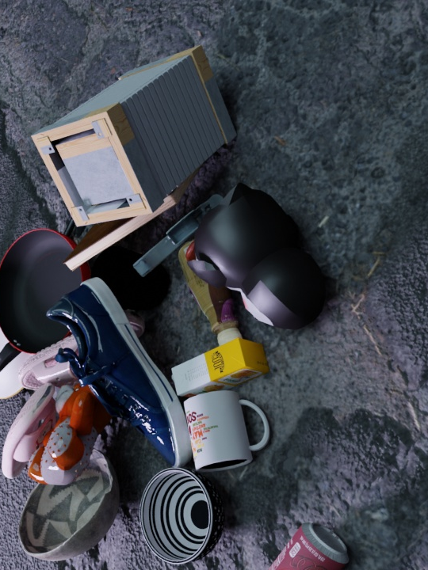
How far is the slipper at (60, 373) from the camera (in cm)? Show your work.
Edge pixels: (21, 384), (144, 320)
Actual span across the line of sight ≈ 21.9 cm
Apparent span = √((144 − 21)² + (384 − 320)²) = 139 px
Focal length ≈ 730 px
Depth = focal length × actual span / apparent span = 730 × 21.9 / 139 = 115.0 cm
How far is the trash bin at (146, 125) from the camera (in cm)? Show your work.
Edge pixels: (55, 184), (223, 99)
Actual span across the line of sight ≈ 26.8 cm
Apparent span = √((223 − 55)² + (184 − 99)²) = 188 px
Depth = focal length × actual span / apparent span = 730 × 26.8 / 188 = 104.1 cm
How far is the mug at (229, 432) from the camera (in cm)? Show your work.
Edge pixels: (188, 431), (270, 431)
Actual span across the line of sight ≈ 10.8 cm
Apparent span = 270 − 188 = 82 px
Depth = focal length × actual span / apparent span = 730 × 10.8 / 82 = 96.1 cm
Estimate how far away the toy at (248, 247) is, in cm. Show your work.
Edge pixels: (204, 215), (325, 302)
Actual span across the line of sight ≈ 18.9 cm
Apparent span = √((325 − 204)² + (302 − 215)²) = 149 px
Depth = focal length × actual span / apparent span = 730 × 18.9 / 149 = 92.6 cm
